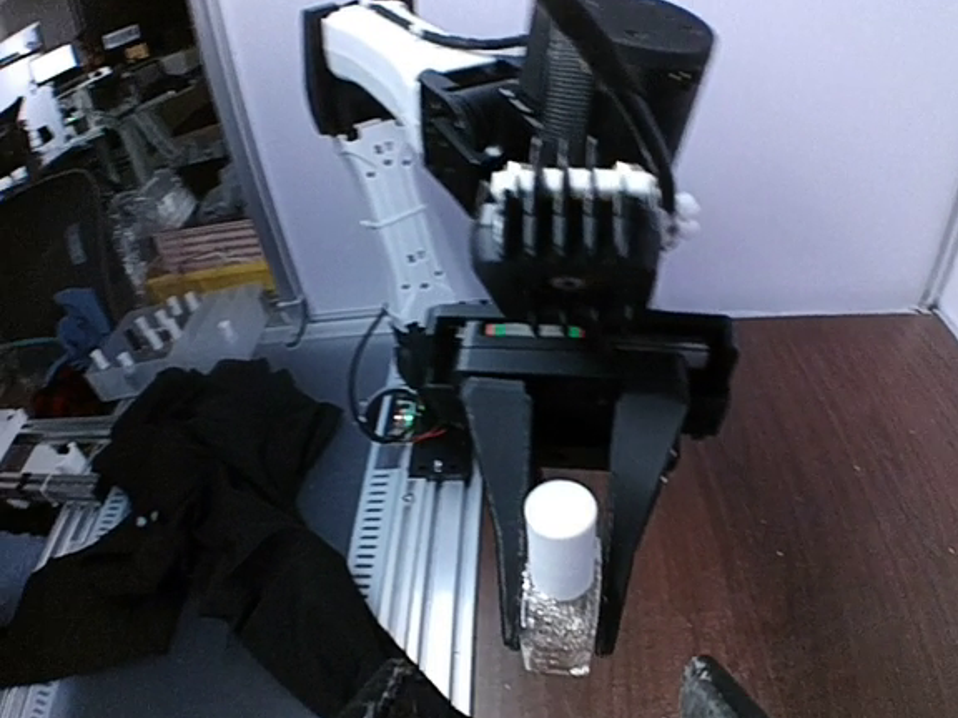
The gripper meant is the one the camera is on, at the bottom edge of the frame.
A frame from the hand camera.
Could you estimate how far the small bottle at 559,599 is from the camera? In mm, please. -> approximately 135 millimeters
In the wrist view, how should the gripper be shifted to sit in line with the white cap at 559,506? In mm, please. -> right: 2 millimeters / up: 15 millimeters
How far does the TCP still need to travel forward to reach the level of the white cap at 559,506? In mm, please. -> approximately 38 millimeters
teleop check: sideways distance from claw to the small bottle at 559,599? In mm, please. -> right: 3 millimeters
